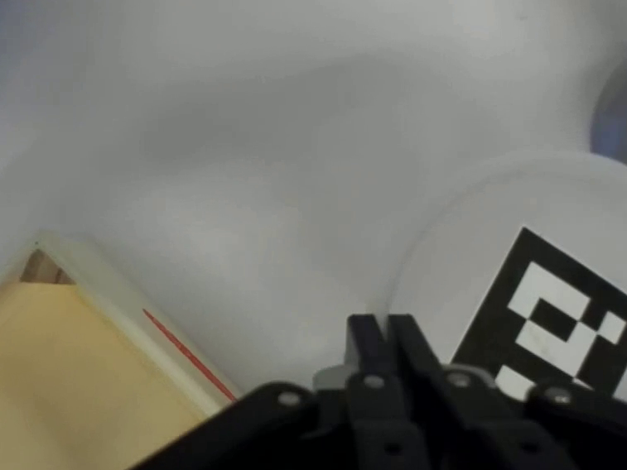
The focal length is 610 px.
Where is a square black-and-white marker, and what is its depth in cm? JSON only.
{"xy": [557, 327], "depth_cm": 18.2}
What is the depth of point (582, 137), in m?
0.263
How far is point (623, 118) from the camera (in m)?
0.258
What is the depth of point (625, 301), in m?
0.182
